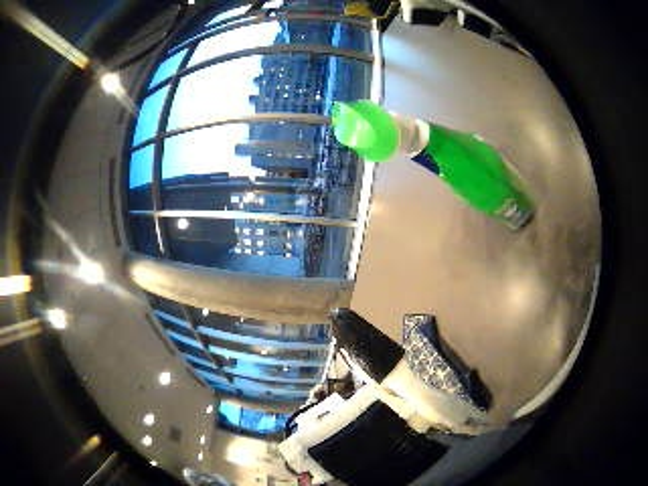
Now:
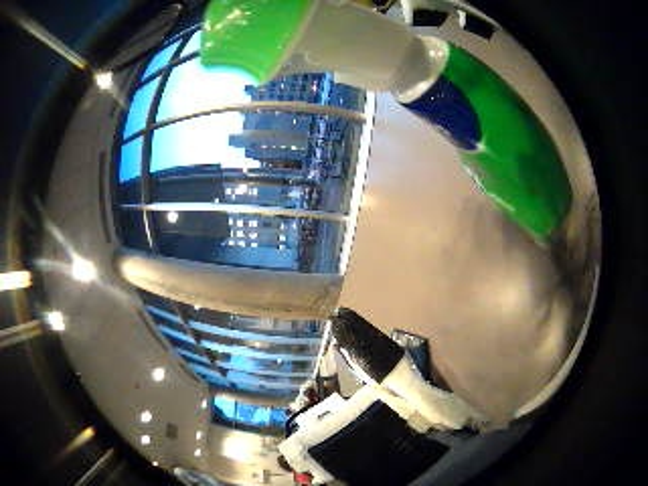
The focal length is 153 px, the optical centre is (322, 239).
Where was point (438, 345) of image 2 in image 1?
[442, 322]
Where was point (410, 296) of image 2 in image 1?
[416, 285]
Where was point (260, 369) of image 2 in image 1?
[267, 375]
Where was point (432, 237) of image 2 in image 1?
[431, 234]
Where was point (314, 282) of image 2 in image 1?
[324, 286]
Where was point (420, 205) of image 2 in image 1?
[421, 208]
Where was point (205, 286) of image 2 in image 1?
[216, 291]
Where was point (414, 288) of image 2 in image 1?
[419, 277]
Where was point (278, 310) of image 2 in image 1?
[288, 314]
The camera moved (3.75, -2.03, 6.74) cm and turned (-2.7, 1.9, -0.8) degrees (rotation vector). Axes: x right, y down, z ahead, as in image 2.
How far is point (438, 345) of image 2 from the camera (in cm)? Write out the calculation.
Same point in image 1: (442, 322)
Lens distortion: too large to triangulate
Depth by eye ≈ 18.7 cm
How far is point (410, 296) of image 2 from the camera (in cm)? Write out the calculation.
Same point in image 1: (416, 285)
Lens distortion: too large to triangulate
Depth by eye ≈ 29.2 cm
